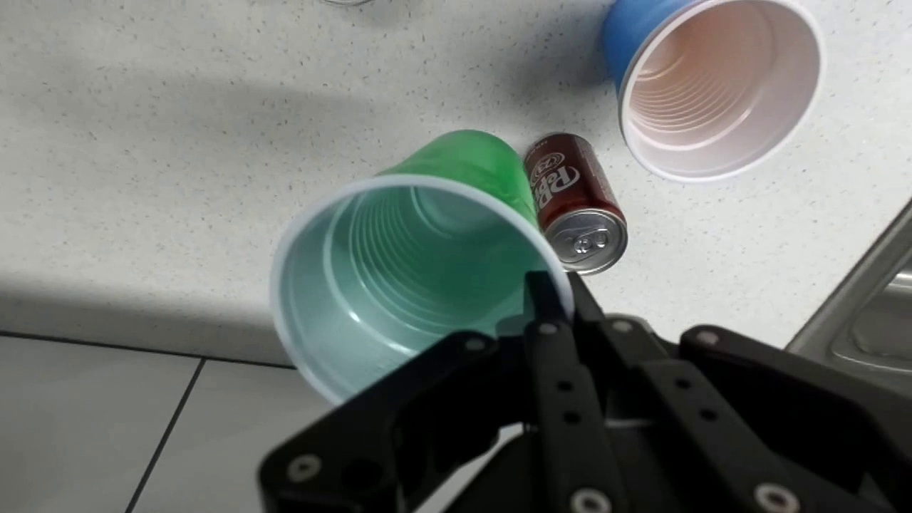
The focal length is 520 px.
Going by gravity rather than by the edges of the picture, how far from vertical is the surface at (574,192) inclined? ~6 degrees
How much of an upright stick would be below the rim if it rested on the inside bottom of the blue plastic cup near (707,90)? ~11.9 centimetres
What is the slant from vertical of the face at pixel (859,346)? ~88 degrees
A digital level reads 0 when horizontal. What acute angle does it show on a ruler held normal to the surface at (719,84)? ~9 degrees
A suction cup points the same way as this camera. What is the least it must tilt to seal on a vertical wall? ~52 degrees
